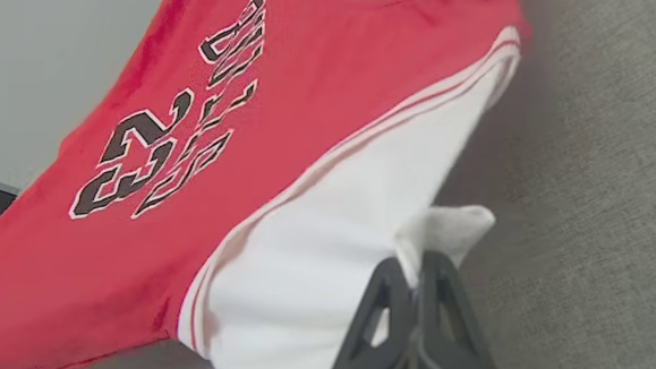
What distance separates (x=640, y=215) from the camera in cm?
15.5

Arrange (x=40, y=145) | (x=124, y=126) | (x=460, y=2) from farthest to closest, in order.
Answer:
1. (x=40, y=145)
2. (x=124, y=126)
3. (x=460, y=2)

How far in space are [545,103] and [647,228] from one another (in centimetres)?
5.8

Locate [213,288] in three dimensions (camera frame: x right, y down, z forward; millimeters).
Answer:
(-38, 35, 195)

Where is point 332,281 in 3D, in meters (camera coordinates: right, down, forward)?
(0.001, 0.027, 0.156)

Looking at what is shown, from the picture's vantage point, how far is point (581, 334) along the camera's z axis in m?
0.157

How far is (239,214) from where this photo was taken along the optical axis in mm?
223

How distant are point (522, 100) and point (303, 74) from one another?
104 millimetres

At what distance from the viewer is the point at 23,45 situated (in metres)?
0.926

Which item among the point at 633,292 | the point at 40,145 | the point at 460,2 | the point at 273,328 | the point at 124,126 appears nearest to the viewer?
the point at 633,292

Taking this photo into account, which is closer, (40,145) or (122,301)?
(122,301)

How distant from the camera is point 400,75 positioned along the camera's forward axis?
0.203 m

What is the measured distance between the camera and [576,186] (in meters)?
0.173

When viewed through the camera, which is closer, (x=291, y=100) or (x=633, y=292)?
(x=633, y=292)

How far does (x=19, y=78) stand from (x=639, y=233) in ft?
3.339

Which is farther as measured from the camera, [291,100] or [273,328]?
[291,100]

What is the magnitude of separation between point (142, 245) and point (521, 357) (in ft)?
0.570

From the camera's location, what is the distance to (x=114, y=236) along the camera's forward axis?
11.39 inches

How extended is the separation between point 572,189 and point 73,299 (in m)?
0.215

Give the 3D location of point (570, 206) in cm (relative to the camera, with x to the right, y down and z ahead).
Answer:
(7.8, 0.7, 17.2)

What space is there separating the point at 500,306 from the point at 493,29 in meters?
0.090

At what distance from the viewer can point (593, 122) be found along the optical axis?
0.175 metres

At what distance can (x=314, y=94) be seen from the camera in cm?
24.3
